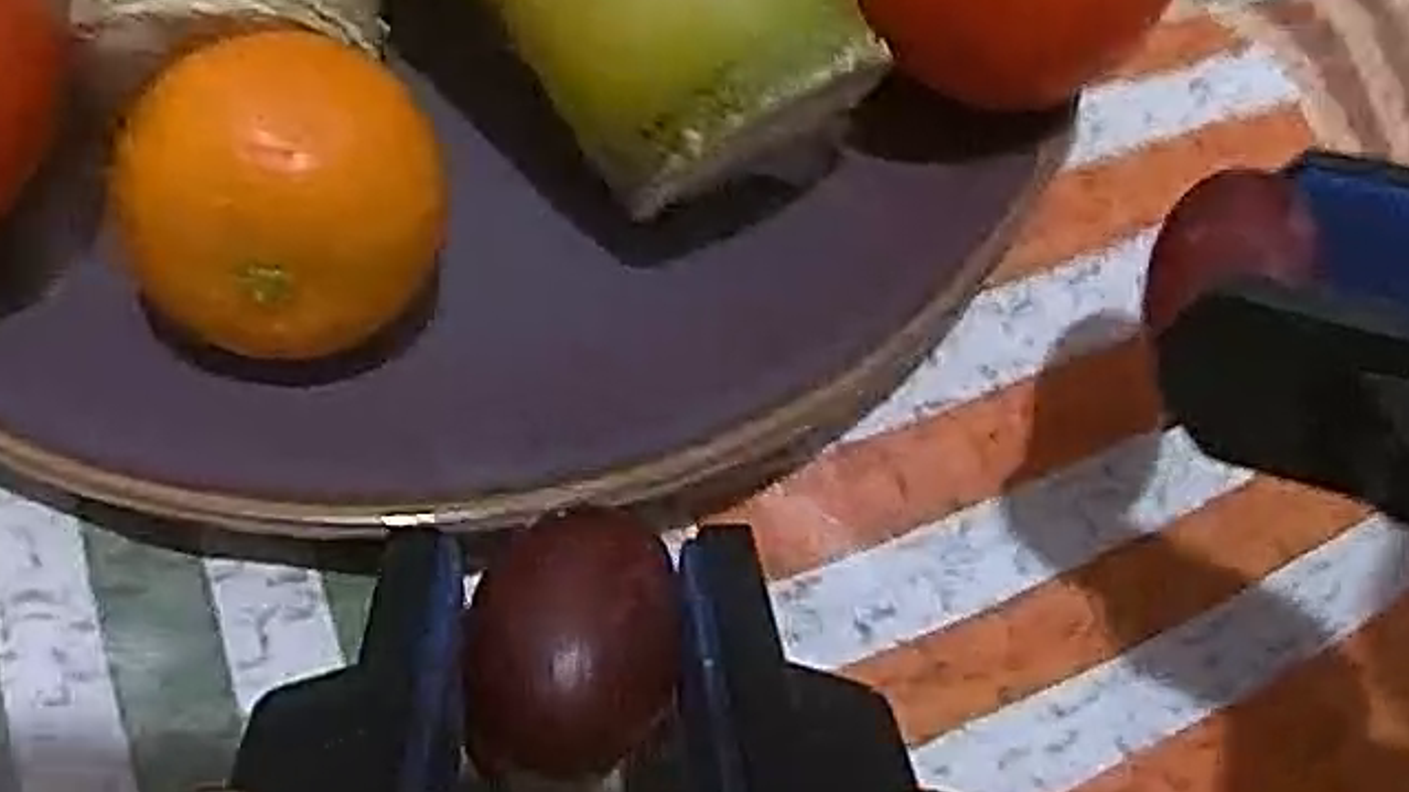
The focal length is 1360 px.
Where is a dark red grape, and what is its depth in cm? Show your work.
Location: (567, 643)
Opposite edges: (554, 516), (592, 785)
Span in the image = sqrt((592 - 554)**2 + (785 - 516)**2) = 272 px
Real span ~ 2.4 cm
Depth = focal length * real span / span in the image = 1360 * 2.4 / 272 = 12.0 cm
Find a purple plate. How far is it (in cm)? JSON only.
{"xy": [576, 347], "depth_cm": 15.0}
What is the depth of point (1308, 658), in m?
0.144
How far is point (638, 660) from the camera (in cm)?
11.2
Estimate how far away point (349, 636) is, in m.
0.132
